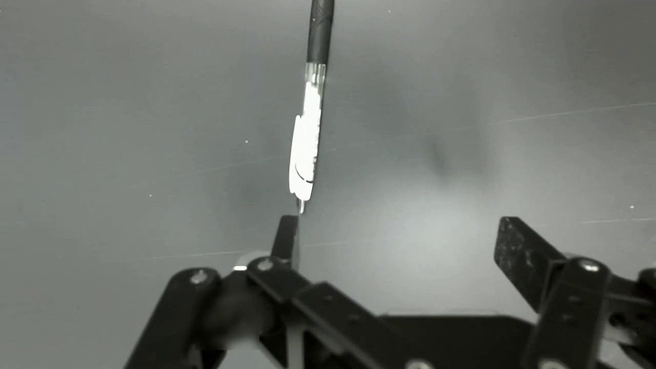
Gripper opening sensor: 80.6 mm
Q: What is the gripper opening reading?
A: The gripper opening reads 80.6 mm.
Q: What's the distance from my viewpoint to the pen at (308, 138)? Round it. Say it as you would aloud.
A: Twenty-three centimetres.
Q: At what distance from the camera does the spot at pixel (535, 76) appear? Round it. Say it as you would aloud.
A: Twenty-two centimetres.
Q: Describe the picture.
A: A black-and-white pen lies on a scratched grey surface, with the open black jaws of a gripper at the bottom of the view.
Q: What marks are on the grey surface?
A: Thin, light scratches and small specks
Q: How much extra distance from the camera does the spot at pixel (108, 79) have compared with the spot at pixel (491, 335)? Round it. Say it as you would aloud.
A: Fourteen centimetres.
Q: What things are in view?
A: A pen and a black robot gripper are in view, along with a grey surface.
